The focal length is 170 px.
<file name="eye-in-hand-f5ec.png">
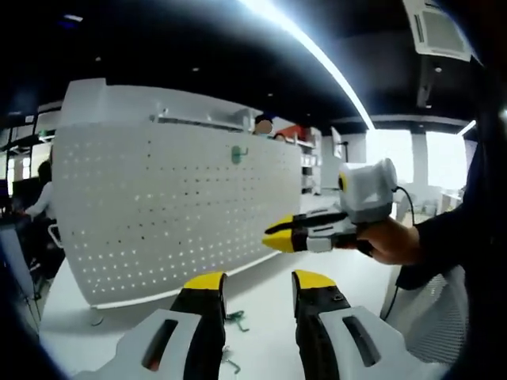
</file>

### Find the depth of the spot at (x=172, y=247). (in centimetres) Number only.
30.8

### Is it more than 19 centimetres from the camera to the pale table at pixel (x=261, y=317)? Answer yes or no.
Yes

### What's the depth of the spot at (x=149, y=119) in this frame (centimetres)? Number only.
209.3

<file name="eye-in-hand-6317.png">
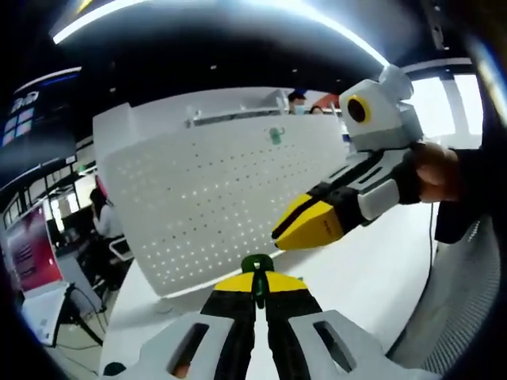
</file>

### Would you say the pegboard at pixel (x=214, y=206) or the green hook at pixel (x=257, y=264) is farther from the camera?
pegboard

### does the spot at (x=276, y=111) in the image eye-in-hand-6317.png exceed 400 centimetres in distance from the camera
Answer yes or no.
No

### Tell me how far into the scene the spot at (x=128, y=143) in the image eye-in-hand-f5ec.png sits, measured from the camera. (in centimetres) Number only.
22.9

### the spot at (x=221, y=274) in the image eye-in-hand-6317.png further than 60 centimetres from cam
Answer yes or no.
No

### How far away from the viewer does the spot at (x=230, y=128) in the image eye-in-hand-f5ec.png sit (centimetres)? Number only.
254.9

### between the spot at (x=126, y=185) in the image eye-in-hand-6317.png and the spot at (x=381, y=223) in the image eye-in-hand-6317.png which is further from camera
spot at (x=381, y=223) in the image eye-in-hand-6317.png

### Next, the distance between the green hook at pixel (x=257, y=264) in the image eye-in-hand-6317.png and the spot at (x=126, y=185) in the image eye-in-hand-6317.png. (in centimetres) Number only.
32.9

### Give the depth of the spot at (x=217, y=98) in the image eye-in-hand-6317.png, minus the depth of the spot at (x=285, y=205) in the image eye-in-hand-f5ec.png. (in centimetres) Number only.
208.6

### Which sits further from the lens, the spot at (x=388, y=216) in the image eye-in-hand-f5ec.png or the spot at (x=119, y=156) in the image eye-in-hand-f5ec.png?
spot at (x=119, y=156) in the image eye-in-hand-f5ec.png

